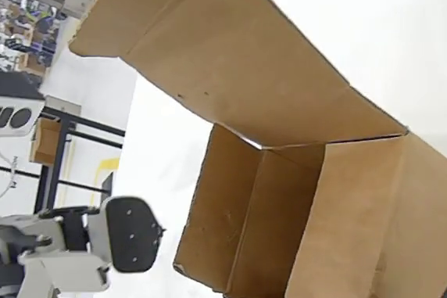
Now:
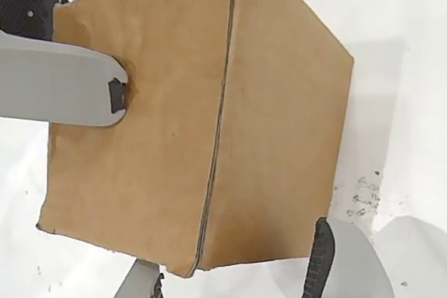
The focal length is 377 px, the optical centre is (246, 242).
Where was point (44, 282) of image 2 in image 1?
out of view
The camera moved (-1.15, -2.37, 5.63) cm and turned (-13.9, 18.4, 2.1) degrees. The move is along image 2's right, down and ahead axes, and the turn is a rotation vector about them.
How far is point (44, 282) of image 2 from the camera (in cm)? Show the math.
Match in image 1: out of view, so can't triangulate
Estimated depth ~ 29.9 cm
